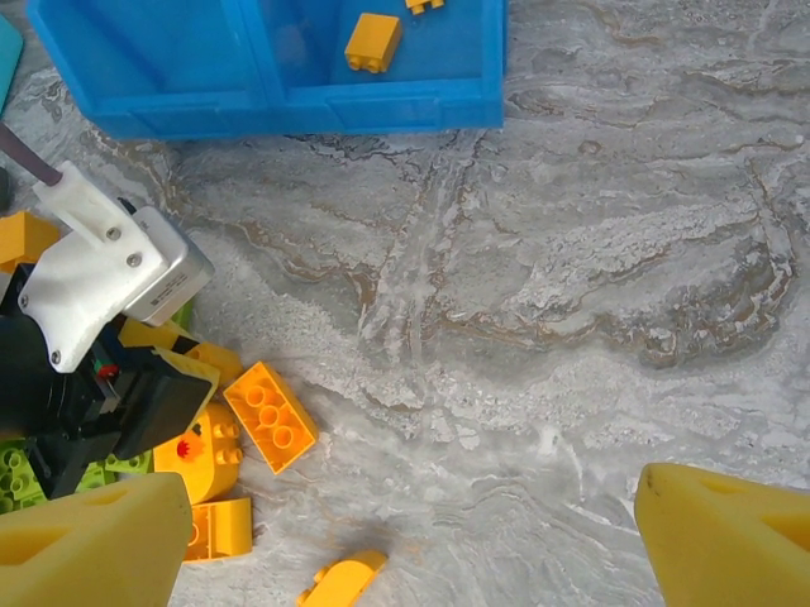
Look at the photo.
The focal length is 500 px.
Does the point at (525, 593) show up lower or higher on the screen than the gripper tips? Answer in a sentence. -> In the shot, the point at (525, 593) appears lower than the gripper tips.
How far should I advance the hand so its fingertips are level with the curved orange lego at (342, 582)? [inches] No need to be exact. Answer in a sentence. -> The remaining forward travel before the fingers are even with the curved orange lego at (342, 582) is 4 inches.
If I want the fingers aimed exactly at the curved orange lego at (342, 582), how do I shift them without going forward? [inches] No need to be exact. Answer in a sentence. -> Lining up the fingers on the curved orange lego at (342, 582) means moving them 1 inch left and 7 inches down.
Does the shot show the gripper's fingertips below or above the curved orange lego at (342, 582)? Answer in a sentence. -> In the shot, the gripper's fingertips are above the curved orange lego at (342, 582).
